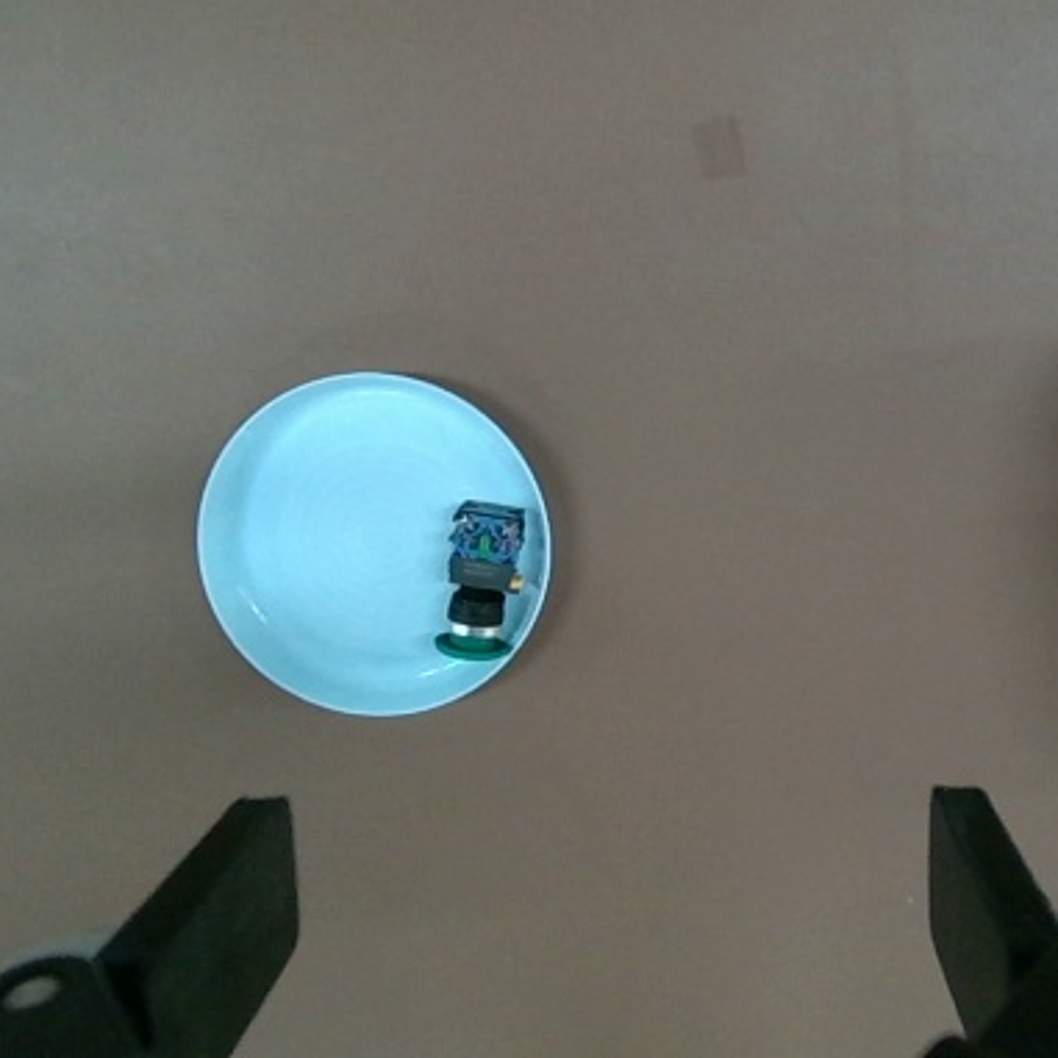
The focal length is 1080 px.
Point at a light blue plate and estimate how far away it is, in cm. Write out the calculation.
Location: (334, 490)
Opposite edges: (249, 420), (498, 669)
Span in the image = sqrt((498 - 249)^2 + (669 - 420)^2) = 352 px
True span ≈ 18.4 cm
Depth = focal length * true span / span in the image = 1080 * 18.4 / 352 = 56.5 cm
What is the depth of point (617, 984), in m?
0.62
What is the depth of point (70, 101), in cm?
55.0
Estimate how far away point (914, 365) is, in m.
0.57
